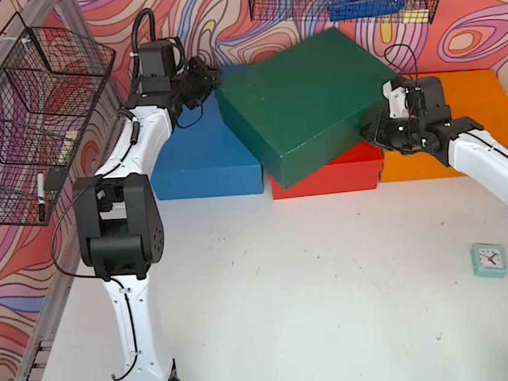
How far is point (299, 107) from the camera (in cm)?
89.1
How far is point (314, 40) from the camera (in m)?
1.11
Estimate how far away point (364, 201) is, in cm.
103.9
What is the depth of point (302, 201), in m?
1.05
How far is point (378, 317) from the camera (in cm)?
86.5
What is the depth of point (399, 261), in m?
0.94
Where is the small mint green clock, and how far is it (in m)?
(489, 264), 0.911 m
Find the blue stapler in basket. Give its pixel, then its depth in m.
(369, 3), 0.831 m
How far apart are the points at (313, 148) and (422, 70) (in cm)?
48.2
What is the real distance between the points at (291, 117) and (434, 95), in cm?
28.0
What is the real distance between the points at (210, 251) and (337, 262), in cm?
27.6
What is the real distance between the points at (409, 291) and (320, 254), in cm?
19.6
